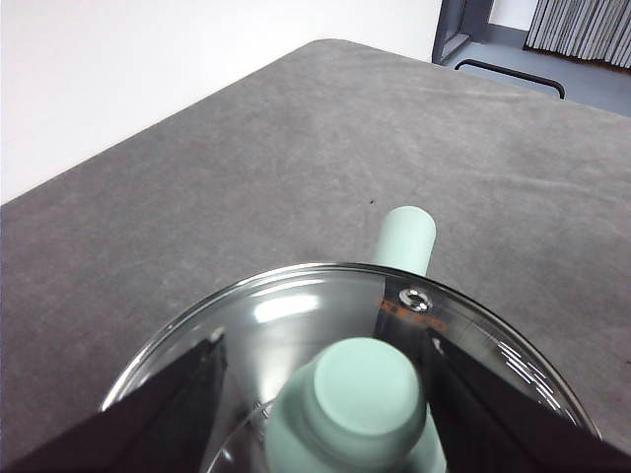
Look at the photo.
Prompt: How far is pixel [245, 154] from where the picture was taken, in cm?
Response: 51 cm

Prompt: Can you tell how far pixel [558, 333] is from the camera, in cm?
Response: 35 cm

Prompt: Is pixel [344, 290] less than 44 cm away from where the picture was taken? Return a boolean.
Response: true

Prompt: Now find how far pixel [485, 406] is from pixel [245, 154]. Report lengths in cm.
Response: 46 cm

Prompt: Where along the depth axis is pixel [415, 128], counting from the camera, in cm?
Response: 57 cm

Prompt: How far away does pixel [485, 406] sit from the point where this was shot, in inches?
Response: 3 in

